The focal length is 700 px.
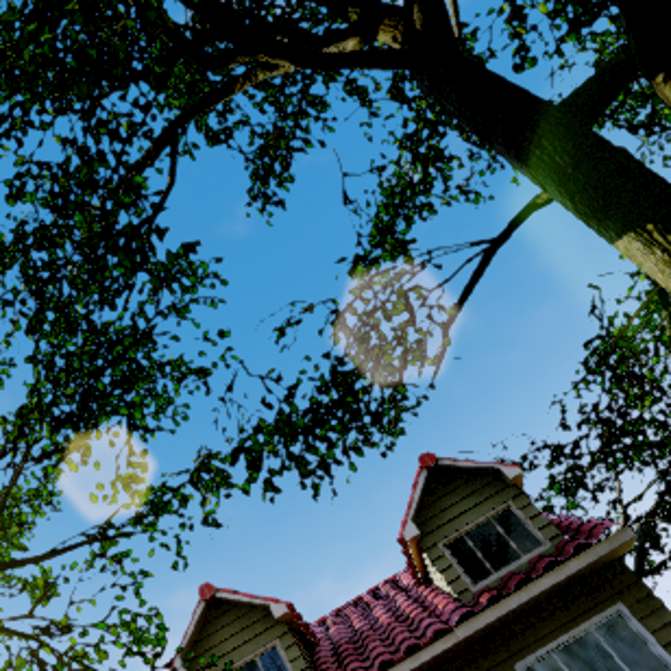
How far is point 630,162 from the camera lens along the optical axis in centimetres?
523

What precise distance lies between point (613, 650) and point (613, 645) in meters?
0.07

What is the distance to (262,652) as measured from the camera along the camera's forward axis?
1216cm

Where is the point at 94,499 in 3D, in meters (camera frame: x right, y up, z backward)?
(-3.80, -2.60, -10.32)

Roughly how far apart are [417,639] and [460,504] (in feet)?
9.07

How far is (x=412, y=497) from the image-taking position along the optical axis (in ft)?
43.8

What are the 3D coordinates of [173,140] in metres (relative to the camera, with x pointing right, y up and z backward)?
(-2.68, 3.08, -11.34)

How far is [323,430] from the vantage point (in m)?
8.53

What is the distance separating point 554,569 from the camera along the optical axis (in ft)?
38.4

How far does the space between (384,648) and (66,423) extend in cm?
666

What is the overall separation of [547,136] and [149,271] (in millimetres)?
4947

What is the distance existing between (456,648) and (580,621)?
2.01 m

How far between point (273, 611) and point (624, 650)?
5.71 m

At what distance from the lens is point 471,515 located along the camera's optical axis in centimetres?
1318

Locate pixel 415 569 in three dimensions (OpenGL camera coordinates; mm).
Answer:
(1567, -4884, -14340)

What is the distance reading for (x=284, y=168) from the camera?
13192mm

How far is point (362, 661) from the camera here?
1193cm

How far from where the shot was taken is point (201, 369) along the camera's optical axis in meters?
11.8
